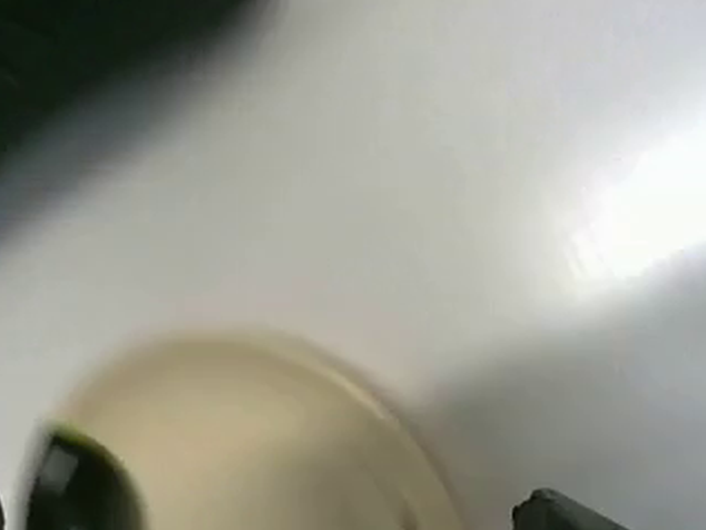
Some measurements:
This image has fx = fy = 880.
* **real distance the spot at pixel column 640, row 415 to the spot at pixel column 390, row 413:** 6.5 centimetres
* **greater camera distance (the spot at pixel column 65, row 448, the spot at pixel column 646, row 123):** the spot at pixel column 65, row 448
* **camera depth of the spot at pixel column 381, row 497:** 24.4 centimetres
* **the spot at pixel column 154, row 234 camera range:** 27.8 centimetres
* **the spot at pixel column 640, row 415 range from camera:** 22.4 centimetres
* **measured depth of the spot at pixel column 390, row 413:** 24.3 centimetres
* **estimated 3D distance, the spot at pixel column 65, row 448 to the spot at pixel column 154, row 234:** 7.7 centimetres
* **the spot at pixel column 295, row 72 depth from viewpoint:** 26.3 centimetres
